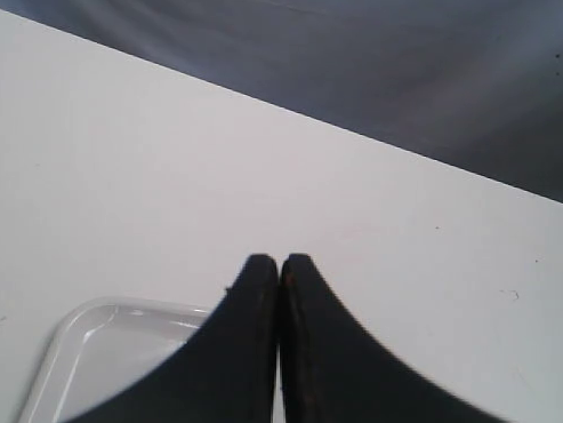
**Question:** Out of the surface at (99, 351) and the surface at (492, 94), which one is the farther away?
**Answer:** The surface at (492, 94).

**Question:** Out of the surface at (427, 133) and the surface at (233, 164), which one is the farther away?
**Answer:** The surface at (427, 133).

**Question:** Out of the surface at (427, 175) and the surface at (421, 272), which one is the farther away?
**Answer:** The surface at (427, 175).

**Question:** Under 25 cm from the camera, the surface at (477, 191)? Answer yes or no.
**Answer:** No.

**Question:** how far is it the surface at (477, 191) to the surface at (99, 351)
Measure in cm.
**Answer:** Roughly 35.6 cm.

**Question:** Give the 3D distance separating the surface at (233, 164) and the surface at (427, 175). Measure in cm.
**Answer:** Roughly 18.4 cm.

**Question:** For the log: distance between the surface at (421, 272) and the surface at (427, 133) (cm)?
**Answer:** Roughly 73.3 cm.

